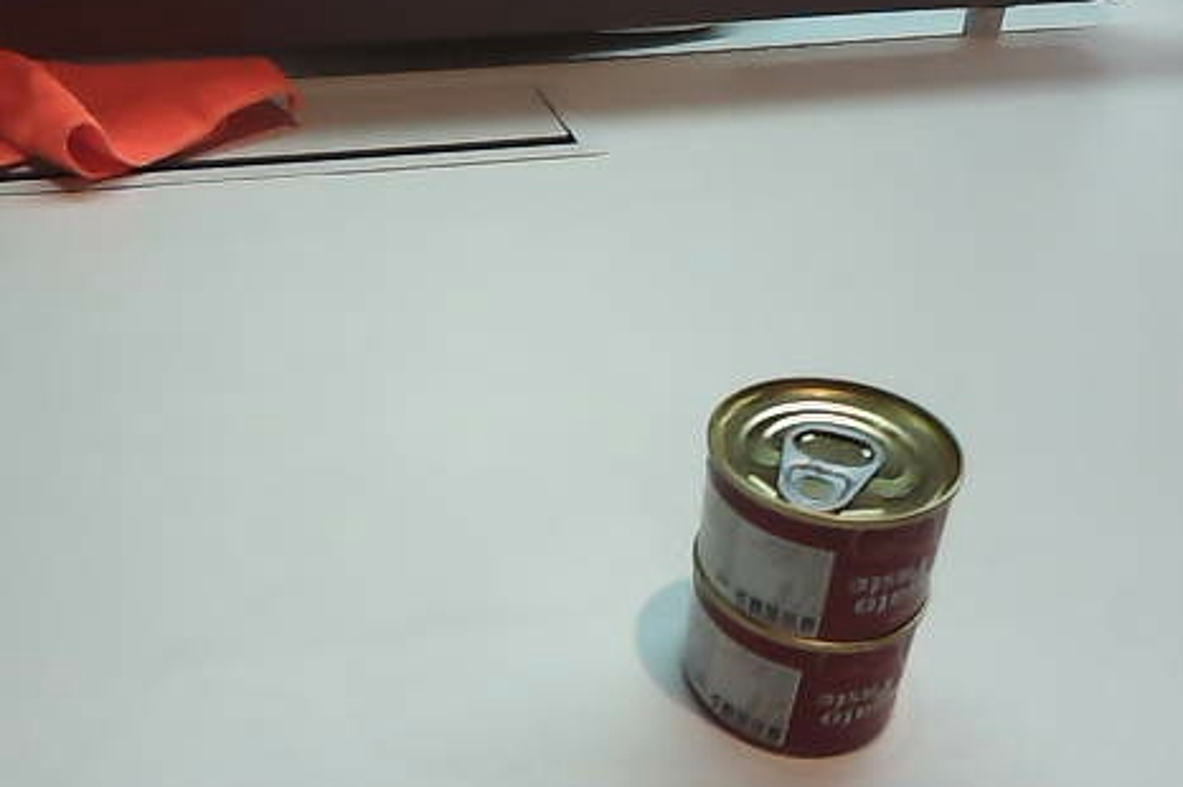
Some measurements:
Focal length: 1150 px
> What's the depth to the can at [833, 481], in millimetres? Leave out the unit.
245
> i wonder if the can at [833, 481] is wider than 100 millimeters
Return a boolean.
False
